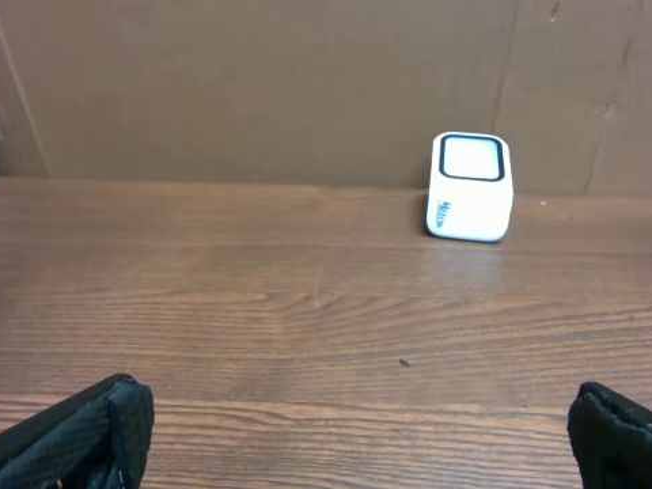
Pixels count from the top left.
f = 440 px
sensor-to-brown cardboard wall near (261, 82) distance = 58.9 centimeters.
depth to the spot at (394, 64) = 55.1 centimeters.
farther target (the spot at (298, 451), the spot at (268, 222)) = The spot at (268, 222).
